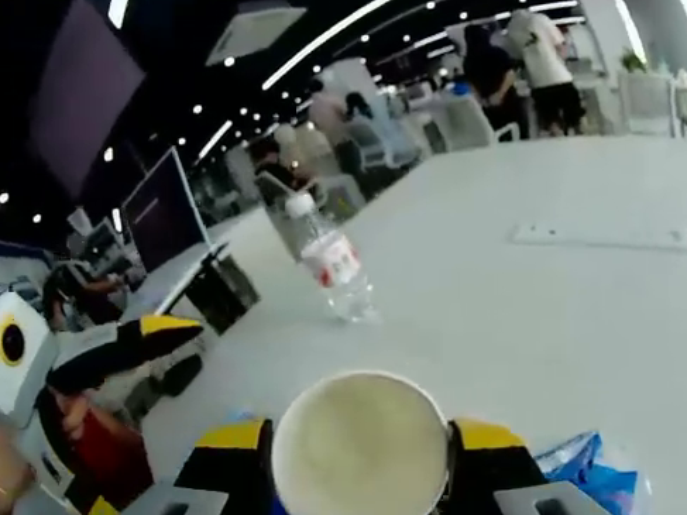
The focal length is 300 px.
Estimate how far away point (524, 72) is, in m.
1.561
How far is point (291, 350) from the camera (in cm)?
40.4
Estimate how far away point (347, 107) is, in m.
2.573
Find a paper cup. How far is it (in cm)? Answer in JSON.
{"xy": [360, 439], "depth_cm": 10.3}
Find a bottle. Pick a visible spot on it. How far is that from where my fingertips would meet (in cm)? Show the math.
Where the fingertips would meet: at (383, 413), depth ≈ 12.8 cm
Bottle: at (326, 249), depth ≈ 33.5 cm
Ahead = object depth - fingertip depth = 33.5 - 12.8 = 20.7 cm
Right of the fingertips ≈ -4.8 cm
Down from the fingertips ≈ -10.4 cm
Straight-line distance = √(ahead² + right² + down²) = √(20.7² + (-4.8)² + (-10.4)²) = 23.7 cm
